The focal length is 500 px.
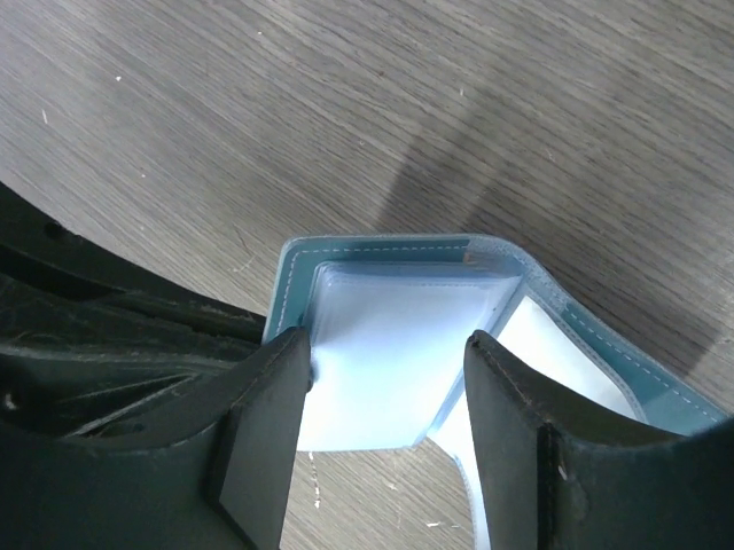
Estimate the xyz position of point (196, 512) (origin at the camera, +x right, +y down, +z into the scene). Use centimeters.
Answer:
(-2.3, 3.2, 6.7)

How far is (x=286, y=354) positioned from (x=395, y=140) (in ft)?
0.310

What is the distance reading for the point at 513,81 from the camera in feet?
0.501

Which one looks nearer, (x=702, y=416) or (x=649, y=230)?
(x=702, y=416)

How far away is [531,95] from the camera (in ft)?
0.496

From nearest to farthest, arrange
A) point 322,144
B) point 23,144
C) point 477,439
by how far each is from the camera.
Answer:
point 477,439
point 322,144
point 23,144

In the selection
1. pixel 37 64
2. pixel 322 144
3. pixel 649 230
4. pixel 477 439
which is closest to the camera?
pixel 477 439

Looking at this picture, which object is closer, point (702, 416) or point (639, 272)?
point (702, 416)

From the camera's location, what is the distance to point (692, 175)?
13.7cm

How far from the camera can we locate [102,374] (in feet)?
0.462

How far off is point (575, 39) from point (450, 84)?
4.0 centimetres

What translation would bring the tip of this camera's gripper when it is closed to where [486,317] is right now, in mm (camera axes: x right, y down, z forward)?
(33, -6, 6)

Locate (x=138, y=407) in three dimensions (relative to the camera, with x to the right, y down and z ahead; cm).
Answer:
(-6.6, 3.9, 14.7)

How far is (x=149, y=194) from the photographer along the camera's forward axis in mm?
257

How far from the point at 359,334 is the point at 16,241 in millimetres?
92

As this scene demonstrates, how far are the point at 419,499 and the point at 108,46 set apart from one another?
25.9 centimetres

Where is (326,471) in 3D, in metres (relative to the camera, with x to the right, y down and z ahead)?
(-0.021, 0.105, 0.265)

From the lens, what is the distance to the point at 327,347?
0.155m

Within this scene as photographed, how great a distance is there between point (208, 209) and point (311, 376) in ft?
0.381

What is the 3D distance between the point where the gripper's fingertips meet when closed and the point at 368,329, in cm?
0.6

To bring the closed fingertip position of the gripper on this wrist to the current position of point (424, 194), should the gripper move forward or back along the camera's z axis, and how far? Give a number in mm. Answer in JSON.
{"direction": "forward", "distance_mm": 32}

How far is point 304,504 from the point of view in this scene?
0.286 metres

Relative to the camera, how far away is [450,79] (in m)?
0.162

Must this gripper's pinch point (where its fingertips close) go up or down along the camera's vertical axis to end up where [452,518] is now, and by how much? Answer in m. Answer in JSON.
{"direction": "down", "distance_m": 0.096}

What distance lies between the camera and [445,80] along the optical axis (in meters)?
0.163

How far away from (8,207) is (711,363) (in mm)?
207

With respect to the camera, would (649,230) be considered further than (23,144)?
No
